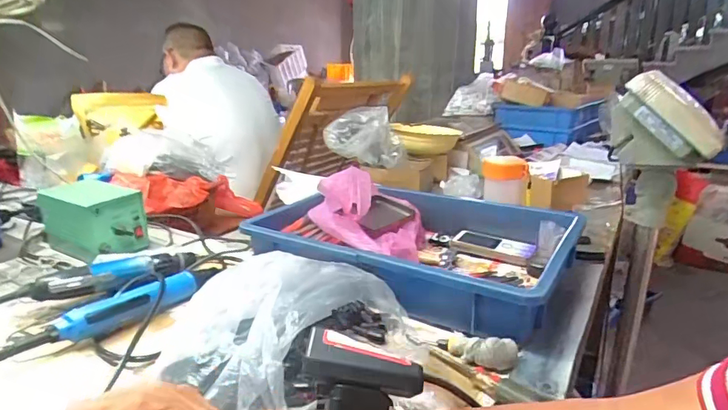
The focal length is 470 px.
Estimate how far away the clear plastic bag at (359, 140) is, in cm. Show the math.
Opposite edges: (323, 139), (399, 139)
Actual span across the line of sight ≈ 16.9 cm
Span in pixels = 399 - 323 = 76 px
Depth = focal length × actual span / span in pixels = 470 × 16.9 / 76 = 104.5 cm
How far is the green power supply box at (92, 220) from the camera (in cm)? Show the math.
Opposite edges: (41, 220), (147, 220)
Actual span across the line of sight ≈ 17.2 cm
Span in pixels = 147 - 41 = 106 px
Depth = focal length × actual span / span in pixels = 470 × 17.2 / 106 = 76.3 cm
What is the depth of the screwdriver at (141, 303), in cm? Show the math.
Opposite edges: (53, 328), (218, 271)
Actual span across the line of sight ≈ 21.4 cm
Span in pixels = √((218 - 53)² + (328 - 271)²) = 175 px
Depth = focal length × actual span / span in pixels = 470 × 21.4 / 175 = 57.5 cm
